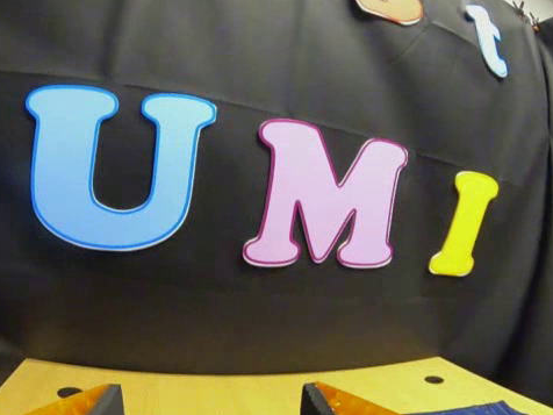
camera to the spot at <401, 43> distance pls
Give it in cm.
74.2
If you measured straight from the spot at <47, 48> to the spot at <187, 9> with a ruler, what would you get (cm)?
27.0
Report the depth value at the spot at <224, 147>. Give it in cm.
63.3
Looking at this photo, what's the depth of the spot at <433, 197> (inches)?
30.9
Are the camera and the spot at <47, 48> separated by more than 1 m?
no
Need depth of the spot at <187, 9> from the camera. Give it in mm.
586
